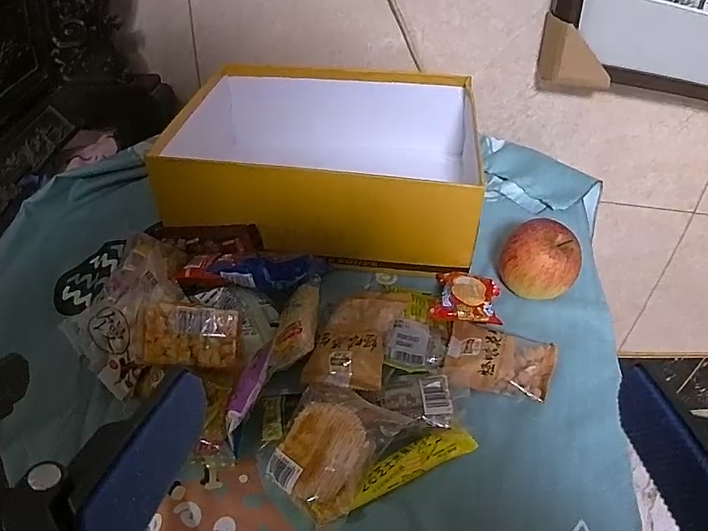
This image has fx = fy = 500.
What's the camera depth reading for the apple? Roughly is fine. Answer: 45 cm
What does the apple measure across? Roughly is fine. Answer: 8 cm
